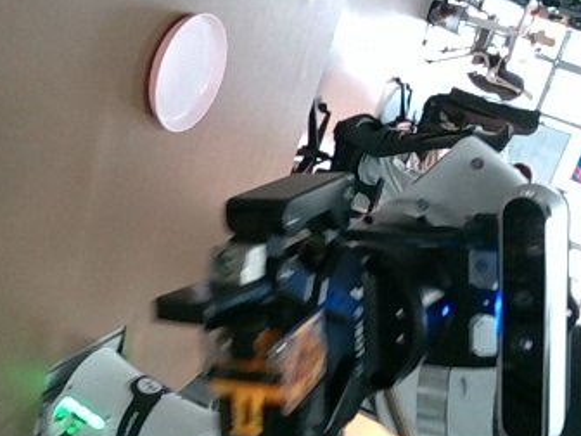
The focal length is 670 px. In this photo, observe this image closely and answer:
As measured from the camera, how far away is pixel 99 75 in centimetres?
84.9

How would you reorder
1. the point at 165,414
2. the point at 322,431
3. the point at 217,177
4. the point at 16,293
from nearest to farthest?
1. the point at 322,431
2. the point at 16,293
3. the point at 165,414
4. the point at 217,177

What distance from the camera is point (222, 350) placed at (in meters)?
0.215

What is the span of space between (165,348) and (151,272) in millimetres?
253

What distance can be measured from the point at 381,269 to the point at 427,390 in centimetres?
10.6

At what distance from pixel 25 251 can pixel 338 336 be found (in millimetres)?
684

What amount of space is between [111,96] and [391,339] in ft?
2.276

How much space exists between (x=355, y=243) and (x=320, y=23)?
127.3 centimetres

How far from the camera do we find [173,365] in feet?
4.739

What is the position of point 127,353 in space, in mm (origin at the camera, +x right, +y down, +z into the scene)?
(-297, 247, 1221)

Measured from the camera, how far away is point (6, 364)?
2.963ft

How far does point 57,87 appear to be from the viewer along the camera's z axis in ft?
2.593

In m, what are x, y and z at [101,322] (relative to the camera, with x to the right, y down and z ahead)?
(-0.308, 0.170, 1.093)

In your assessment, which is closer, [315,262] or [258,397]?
[258,397]

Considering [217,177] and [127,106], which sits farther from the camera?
[217,177]

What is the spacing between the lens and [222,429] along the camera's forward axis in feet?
0.737

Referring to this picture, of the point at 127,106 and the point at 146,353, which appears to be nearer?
the point at 127,106

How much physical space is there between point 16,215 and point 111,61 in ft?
0.747

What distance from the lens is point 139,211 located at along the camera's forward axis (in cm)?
106.8

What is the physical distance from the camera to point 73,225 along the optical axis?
92.3 cm

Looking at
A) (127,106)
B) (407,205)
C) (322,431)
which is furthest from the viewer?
(127,106)

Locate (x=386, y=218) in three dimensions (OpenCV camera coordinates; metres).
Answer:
(0.047, 0.000, 0.331)

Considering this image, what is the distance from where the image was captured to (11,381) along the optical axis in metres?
0.930
